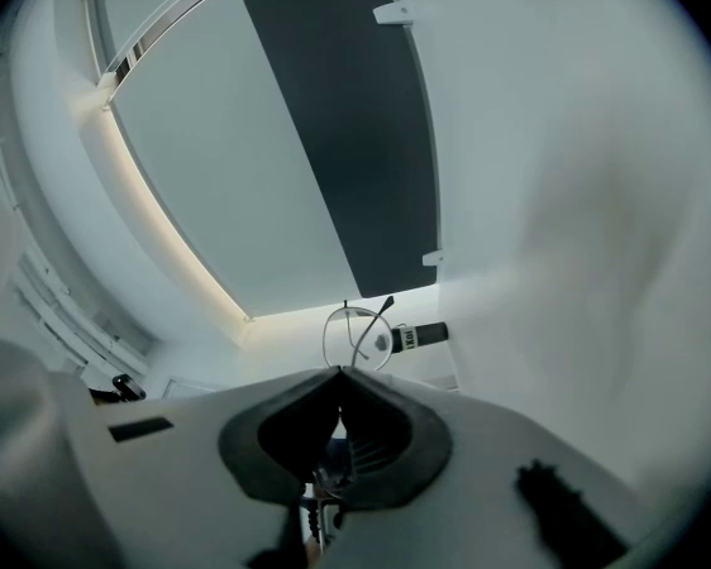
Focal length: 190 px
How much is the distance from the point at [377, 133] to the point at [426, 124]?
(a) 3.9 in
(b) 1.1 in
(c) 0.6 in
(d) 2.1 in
a
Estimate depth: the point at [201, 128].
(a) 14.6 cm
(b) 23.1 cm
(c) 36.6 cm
c
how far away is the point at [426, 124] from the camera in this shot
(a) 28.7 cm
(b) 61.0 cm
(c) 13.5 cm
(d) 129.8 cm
a
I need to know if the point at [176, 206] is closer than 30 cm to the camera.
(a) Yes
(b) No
b
